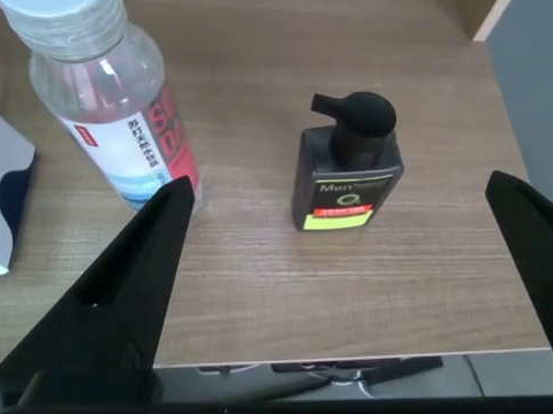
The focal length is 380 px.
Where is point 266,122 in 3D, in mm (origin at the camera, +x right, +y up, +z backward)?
(-8, 81, -358)

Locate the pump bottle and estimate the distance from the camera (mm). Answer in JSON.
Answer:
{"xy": [345, 161], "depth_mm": 222}

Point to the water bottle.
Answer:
[110,109]

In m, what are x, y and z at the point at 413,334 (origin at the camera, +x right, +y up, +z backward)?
(0.108, -0.101, -0.287)

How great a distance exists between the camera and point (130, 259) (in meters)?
0.087

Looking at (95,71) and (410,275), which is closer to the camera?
(95,71)

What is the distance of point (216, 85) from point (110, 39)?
22.6 cm

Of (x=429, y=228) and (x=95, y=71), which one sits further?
(x=429, y=228)

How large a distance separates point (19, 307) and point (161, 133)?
0.609 feet

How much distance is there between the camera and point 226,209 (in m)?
0.321

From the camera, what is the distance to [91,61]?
0.153 metres

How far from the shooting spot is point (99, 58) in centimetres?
15.3

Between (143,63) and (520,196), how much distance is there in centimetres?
15.6

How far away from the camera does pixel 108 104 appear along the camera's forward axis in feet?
0.553

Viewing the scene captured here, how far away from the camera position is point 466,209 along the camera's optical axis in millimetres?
332

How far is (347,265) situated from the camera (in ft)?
1.006

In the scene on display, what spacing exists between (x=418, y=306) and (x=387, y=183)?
11.7cm

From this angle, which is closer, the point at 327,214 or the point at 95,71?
the point at 95,71

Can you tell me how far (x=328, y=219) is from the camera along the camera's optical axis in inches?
11.44
